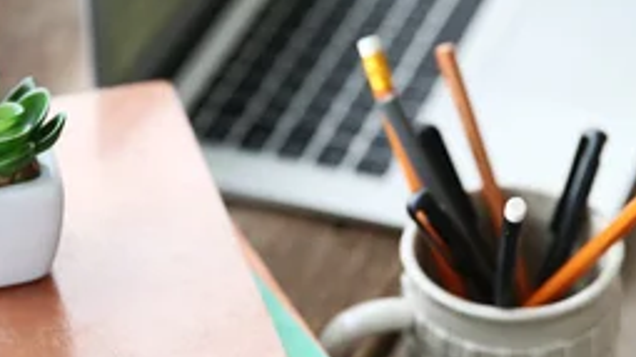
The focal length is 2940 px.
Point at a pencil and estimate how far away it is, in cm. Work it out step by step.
Location: (472, 131)
Edge pixels: (442, 46), (497, 233)
Size in pixels = √((497 - 442)² + (233 - 46)²) = 195 px
Actual size ≈ 7.7 cm
Depth = focal length × actual size / size in pixels = 2940 × 7.7 / 195 = 116.1 cm
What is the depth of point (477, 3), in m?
1.422
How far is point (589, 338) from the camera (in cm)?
113.3
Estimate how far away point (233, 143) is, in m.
1.337
